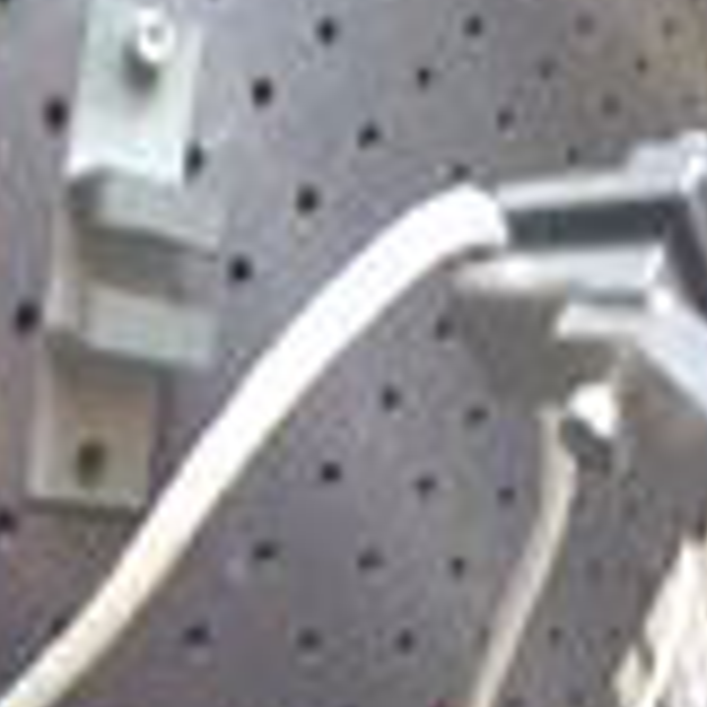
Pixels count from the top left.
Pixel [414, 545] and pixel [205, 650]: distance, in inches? 2.7 inches.
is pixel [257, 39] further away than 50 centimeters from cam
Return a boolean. False
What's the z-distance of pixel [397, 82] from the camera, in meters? 0.249 meters.
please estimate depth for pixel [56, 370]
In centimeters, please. 19.1 centimeters.
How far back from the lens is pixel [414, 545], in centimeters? 26.2 centimeters.
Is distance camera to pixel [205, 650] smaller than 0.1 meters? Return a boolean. False
